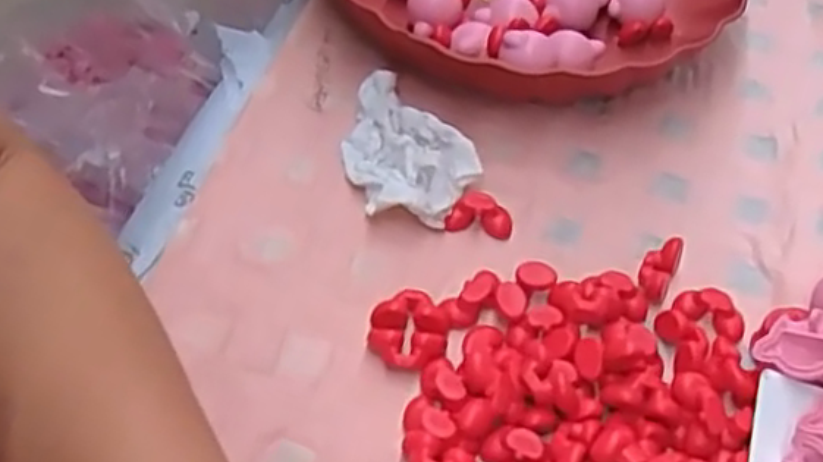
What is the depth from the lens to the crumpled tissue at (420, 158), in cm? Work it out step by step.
Opposite edges: (360, 85), (472, 183)
Physical span across the line of sight ~ 7.0 cm
Apparent span = sqrt((472 - 360)**2 + (183 - 85)**2) = 149 px
Focal length ~ 930 px
Depth = focal length * physical span / apparent span = 930 * 7.0 / 149 = 43.7 cm
